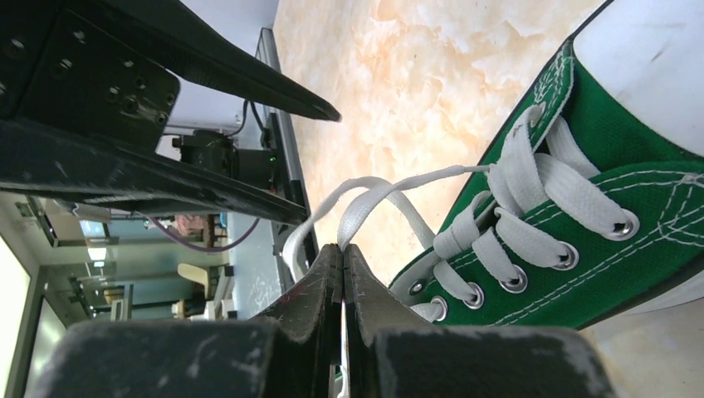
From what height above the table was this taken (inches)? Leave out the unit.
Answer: 6.1
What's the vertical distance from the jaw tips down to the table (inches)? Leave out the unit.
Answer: 3.6
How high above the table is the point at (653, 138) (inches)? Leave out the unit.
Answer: 1.8
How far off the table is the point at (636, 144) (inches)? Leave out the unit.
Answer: 1.8
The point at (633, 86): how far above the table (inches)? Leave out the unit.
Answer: 1.7
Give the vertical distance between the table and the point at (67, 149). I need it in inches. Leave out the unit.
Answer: 7.1
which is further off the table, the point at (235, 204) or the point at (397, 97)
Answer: point at (235, 204)
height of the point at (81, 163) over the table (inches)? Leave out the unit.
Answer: 7.0
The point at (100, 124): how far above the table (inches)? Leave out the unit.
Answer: 7.1
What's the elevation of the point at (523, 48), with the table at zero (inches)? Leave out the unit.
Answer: 0.0
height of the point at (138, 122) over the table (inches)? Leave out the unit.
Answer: 6.6
